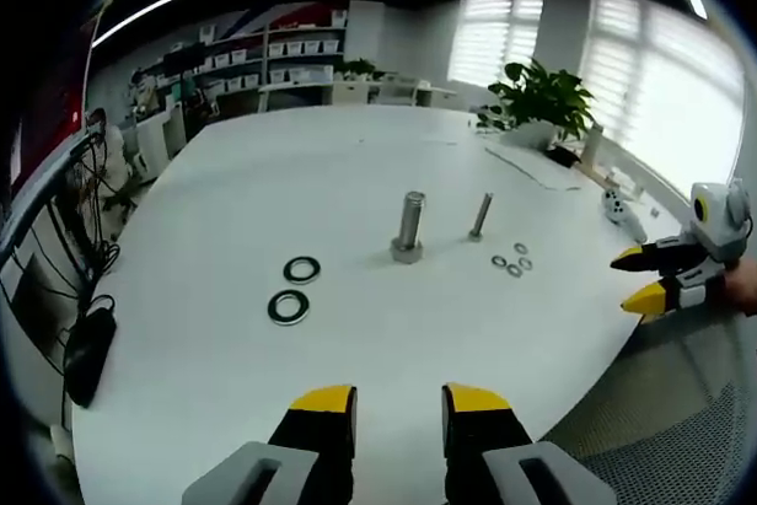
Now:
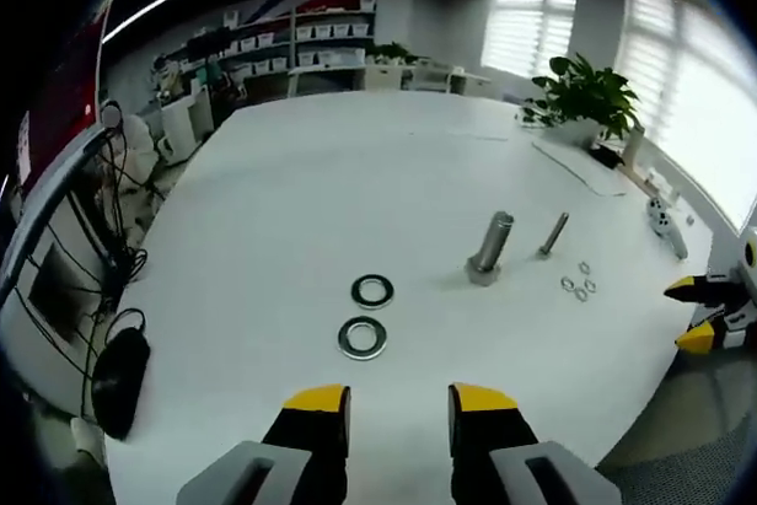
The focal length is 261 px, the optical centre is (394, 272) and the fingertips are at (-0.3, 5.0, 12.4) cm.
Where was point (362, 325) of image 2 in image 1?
[288, 296]
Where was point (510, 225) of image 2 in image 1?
[421, 201]
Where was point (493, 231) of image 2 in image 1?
[408, 210]
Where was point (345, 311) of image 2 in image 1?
[276, 286]
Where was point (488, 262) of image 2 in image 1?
[409, 240]
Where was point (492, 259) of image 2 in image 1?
[411, 237]
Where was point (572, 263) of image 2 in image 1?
[506, 244]
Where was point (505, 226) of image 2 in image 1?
[417, 203]
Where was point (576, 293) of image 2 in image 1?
[509, 269]
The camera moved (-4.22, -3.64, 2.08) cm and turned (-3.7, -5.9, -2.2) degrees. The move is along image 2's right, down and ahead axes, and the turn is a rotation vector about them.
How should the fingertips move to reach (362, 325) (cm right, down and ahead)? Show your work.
Match in image 1: (288, 296)
Lens distortion: small
Corrected for the turn = (288, 296) rotated by (3.7, 5.9, 2.2) degrees = (318, 275)
Disparity in y = 275 − 325 = -50 px
Pixels from centre = 275 − 272 = 3 px
Depth = (focal length × move down − pixels from centre × move ahead) ÷ disparity = (261 × (-3.64) − 3 × 2.08) ÷ (-50) = (-950.04 − 6.24) ÷ (-50) = -956.28 ÷ (-50) = 19.1 cm
Right of the camera = (x − centre x) × depth ÷ focal length = (362 − 394) × 19.1 ÷ 261 = -2.3 cm
Down from the camera = (y − centre y) × depth ÷ focal length = (325 − 272) × 19.1 ÷ 261 = 3.9 cm
From the fingertips = (right, down, depth) − fingertips = (-2.3, 3.9, 19.1) − (-0.3, 5.0, 12.4) = (-2.0, -1.1, 6.7) cm
Between the fingers? no
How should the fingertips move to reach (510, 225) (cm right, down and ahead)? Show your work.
Match in image 1: (421, 201)
Lens distortion: too large to triangulate
Estimated depth ≈ 19.1 cm
Right of the camera ≈ 9.2 cm
Down from the camera ≈ -3.7 cm
From the fingertips = (right, down, depth) − fingertips = (9.2, -3.7, 19.1) − (-0.3, 5.0, 12.4) = (9.5, -8.7, 6.7) cm
Between the fingers? no
